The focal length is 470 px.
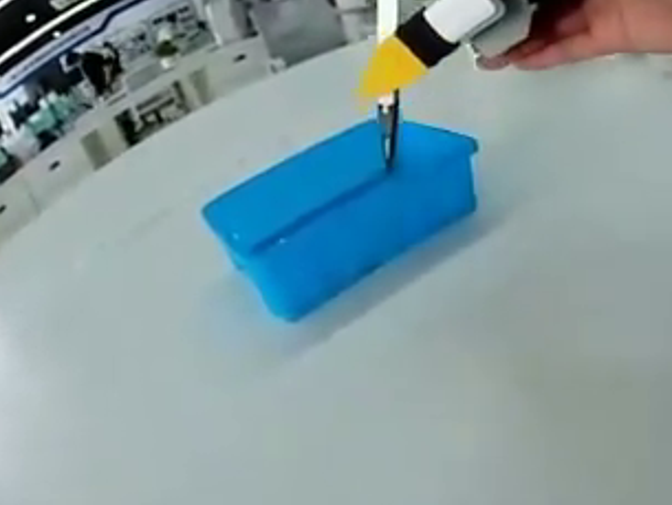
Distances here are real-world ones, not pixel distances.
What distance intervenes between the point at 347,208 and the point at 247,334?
0.100m

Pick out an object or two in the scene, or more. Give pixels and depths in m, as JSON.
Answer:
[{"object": "tweezers", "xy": [386, 129], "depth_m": 0.270}, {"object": "container", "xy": [340, 210], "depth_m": 0.268}]

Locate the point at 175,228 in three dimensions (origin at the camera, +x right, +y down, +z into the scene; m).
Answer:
(-0.172, -0.032, 0.477)

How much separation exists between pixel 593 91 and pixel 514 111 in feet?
0.381

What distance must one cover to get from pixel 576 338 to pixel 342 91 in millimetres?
601

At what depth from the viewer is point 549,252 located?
25.9 centimetres

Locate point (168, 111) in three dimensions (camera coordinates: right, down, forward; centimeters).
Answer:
(-147.6, -126.9, 375.8)

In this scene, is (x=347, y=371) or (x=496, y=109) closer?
(x=347, y=371)

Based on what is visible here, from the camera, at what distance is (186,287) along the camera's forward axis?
36.6 centimetres

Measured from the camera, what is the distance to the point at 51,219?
809mm

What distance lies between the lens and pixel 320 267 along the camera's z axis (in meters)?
0.274

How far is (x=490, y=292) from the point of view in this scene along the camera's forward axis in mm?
247

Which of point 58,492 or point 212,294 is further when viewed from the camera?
point 212,294

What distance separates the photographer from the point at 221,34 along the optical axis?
286.7 cm

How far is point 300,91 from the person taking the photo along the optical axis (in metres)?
0.808

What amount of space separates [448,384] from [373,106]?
1.525ft

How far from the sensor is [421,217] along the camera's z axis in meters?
0.300

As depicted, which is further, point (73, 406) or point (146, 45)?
point (146, 45)
